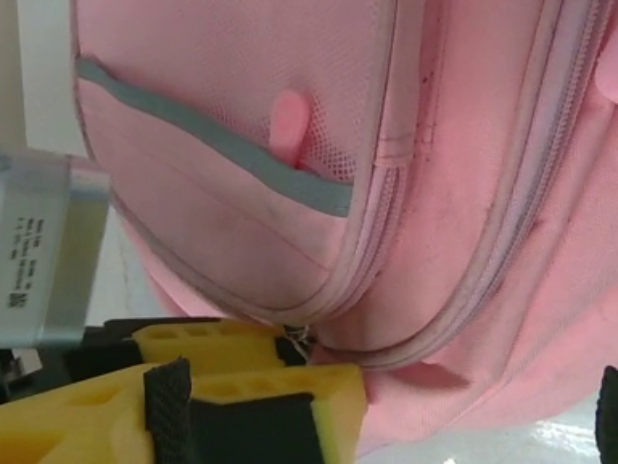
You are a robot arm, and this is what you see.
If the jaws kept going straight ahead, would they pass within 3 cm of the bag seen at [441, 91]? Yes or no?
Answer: Yes
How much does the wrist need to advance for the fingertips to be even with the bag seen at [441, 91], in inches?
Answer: 4.0 in
